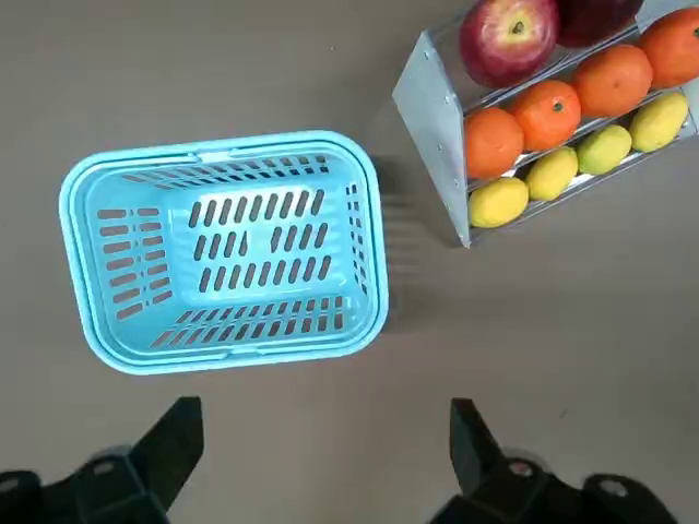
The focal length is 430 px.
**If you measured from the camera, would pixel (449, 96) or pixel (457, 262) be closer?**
Pixel (449, 96)

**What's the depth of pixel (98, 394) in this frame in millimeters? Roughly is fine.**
Around 635 mm

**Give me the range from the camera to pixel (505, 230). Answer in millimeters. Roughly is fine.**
Around 611 mm

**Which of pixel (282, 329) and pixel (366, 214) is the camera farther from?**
Pixel (282, 329)

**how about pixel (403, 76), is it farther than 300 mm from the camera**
Yes

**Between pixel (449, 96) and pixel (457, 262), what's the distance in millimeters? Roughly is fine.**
Around 287 mm

